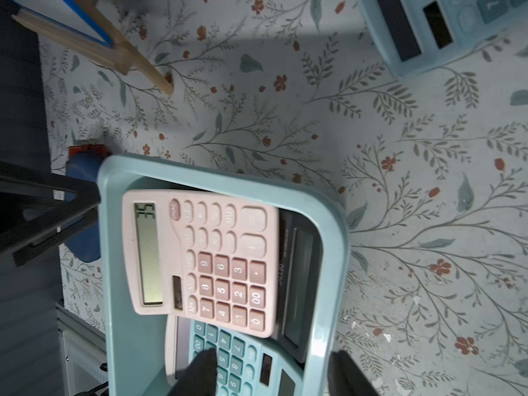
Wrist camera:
For the jaws to point directly at the blue calculator at pixel (424, 33), the camera frame direction is up.
Compared with the jaws, the blue calculator at pixel (424, 33) is off to the right.
To be level with the blue calculator at pixel (424, 33), the gripper must still advance 17.9 centimeters.
